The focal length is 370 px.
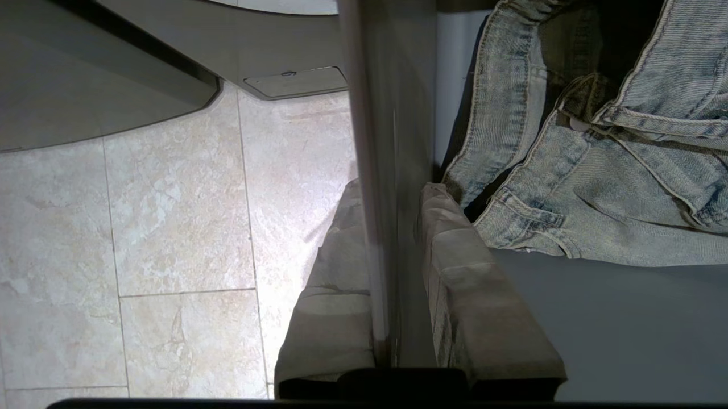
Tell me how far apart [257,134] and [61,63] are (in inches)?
13.67

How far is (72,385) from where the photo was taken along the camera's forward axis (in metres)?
0.88

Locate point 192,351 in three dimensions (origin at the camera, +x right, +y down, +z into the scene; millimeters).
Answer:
(-383, 324, 819)

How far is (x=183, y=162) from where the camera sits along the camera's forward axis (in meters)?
0.82

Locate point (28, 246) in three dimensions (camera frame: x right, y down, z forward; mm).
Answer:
(-822, 96, 897)

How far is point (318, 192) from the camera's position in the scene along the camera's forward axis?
76.2cm

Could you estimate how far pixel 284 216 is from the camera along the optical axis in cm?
77.6

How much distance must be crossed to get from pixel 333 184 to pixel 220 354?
17.81 inches

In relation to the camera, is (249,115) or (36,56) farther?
(249,115)

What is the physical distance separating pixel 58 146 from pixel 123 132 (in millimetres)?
185

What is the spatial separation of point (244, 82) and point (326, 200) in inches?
10.67

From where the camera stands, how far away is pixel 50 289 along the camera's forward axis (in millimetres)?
888

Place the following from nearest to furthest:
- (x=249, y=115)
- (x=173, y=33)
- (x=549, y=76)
(x=549, y=76) < (x=173, y=33) < (x=249, y=115)

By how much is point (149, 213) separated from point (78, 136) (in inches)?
8.70

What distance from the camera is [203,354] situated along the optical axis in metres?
0.81

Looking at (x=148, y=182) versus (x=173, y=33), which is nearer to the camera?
(x=173, y=33)

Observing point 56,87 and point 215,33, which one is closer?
point 215,33

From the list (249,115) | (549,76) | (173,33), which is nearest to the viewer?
(549,76)

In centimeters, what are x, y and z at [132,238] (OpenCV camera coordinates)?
(-53.3, 7.1, 84.4)

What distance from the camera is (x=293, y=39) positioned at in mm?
470

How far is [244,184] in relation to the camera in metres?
0.79

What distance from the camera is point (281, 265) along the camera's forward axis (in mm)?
778

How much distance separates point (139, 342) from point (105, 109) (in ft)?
1.72
